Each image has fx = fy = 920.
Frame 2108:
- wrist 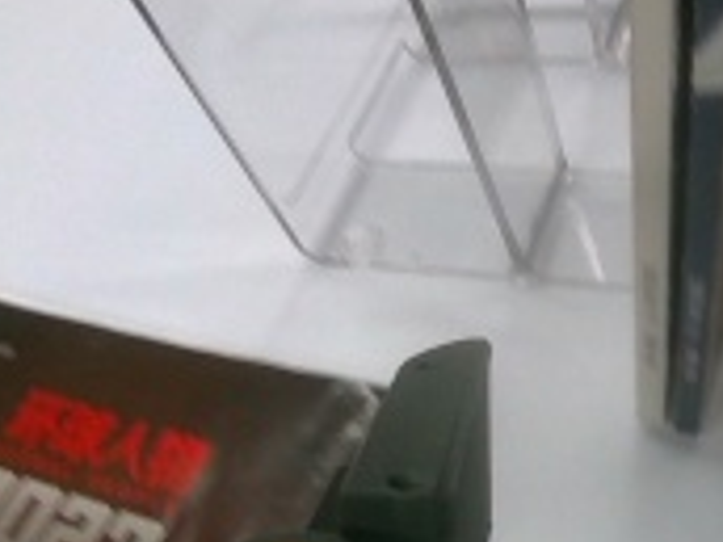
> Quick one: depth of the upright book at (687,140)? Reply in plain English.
That's 14.9 centimeters.
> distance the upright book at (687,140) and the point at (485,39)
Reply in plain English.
About 10.0 centimeters, straight-line.
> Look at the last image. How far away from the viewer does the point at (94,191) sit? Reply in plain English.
The depth is 39.1 centimeters.
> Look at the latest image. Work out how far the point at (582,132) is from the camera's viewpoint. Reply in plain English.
The depth is 30.7 centimeters.
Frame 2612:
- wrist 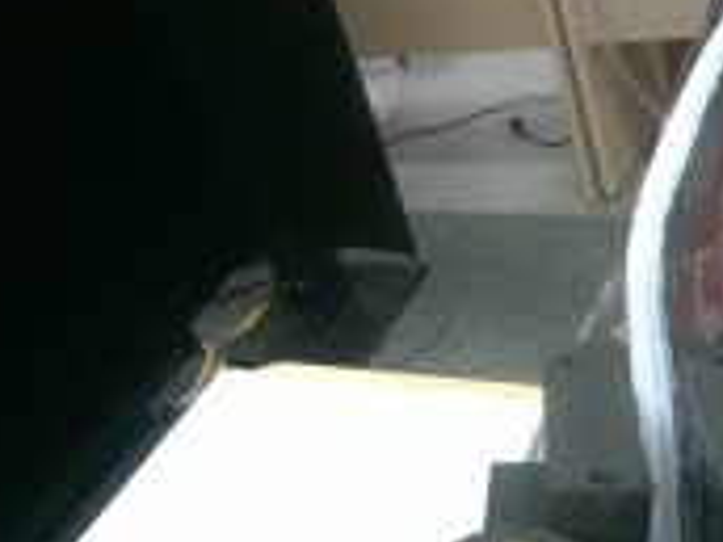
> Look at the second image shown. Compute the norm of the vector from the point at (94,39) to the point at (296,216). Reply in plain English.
About 40.3 centimeters.
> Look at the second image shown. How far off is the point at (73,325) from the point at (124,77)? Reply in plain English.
Looks like 39.9 centimeters.
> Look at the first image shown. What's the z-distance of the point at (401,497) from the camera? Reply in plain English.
It's roughly 7.2 centimeters from the lens.
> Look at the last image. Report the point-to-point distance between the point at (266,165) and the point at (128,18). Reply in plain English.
I get 30.0 centimeters.
